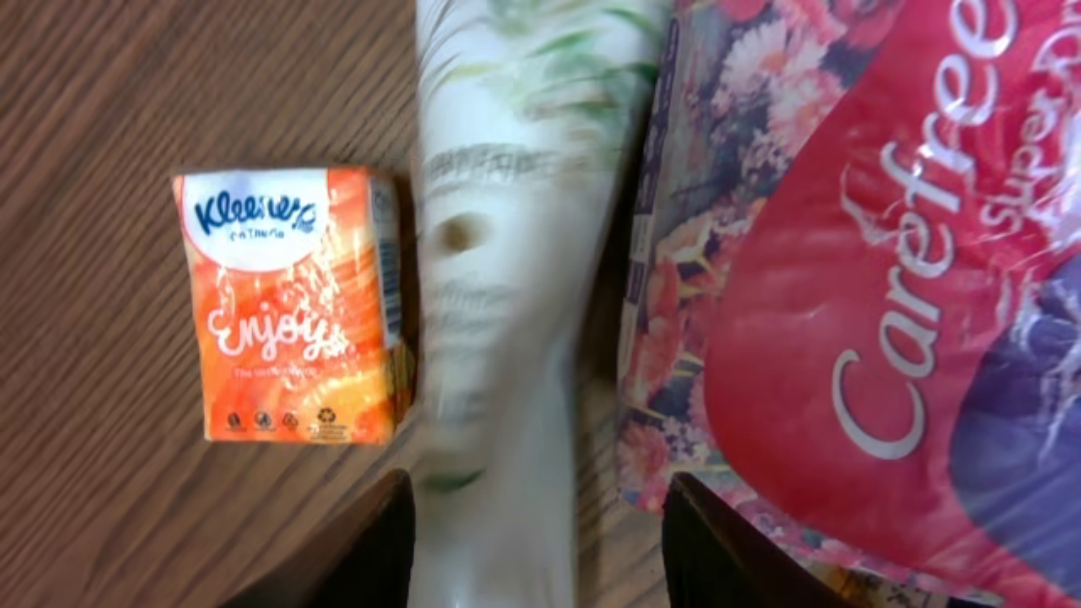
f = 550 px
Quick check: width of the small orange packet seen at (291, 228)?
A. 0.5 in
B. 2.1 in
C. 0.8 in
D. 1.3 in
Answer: B
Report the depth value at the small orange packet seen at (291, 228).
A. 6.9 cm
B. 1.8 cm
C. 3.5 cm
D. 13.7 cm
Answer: D
